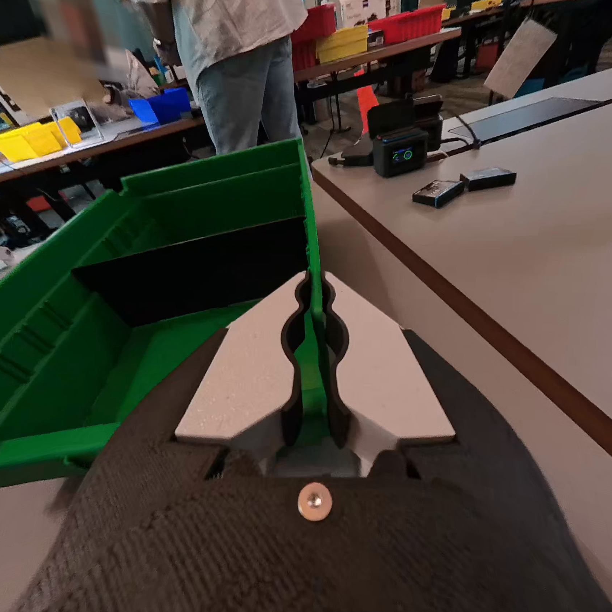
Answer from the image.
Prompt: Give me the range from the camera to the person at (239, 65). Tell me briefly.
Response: Looks like 40 inches.

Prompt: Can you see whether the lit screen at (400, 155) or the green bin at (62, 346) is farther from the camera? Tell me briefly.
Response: The farther one is the lit screen.

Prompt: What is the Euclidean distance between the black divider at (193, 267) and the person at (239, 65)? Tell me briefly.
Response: ~45 inches

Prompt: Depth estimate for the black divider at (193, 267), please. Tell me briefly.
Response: Depth: 10 inches.

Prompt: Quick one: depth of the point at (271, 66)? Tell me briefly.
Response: Roughly 44 inches.

